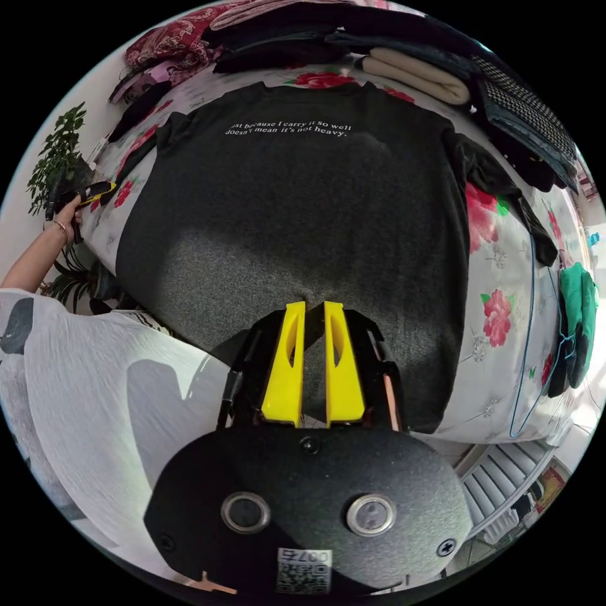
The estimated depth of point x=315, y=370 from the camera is 169 mm.
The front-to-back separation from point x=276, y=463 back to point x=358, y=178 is 119 mm.
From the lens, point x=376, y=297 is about 164 mm away.
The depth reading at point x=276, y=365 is 77 mm.
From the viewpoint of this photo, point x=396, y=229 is 157 mm away.
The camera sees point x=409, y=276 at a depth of 158 mm.
